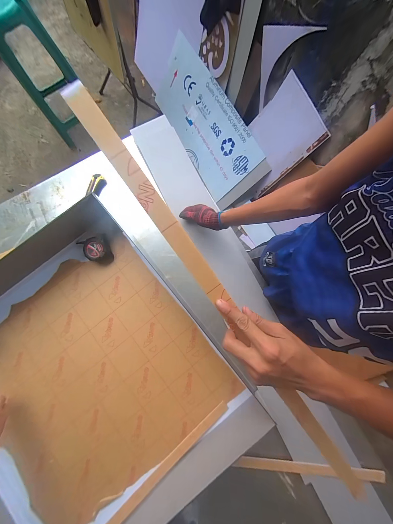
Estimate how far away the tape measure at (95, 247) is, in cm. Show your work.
Opposite edges: (94, 235), (105, 265)
True size ≈ 10.6 cm
Size in pixels = √((105 − 94)² + (265 − 235)²) = 32 px
Focal length ≈ 190 px
Distance = focal length × true size ÷ size in pixels = 190 × 10.6 ÷ 32 = 62.9 cm
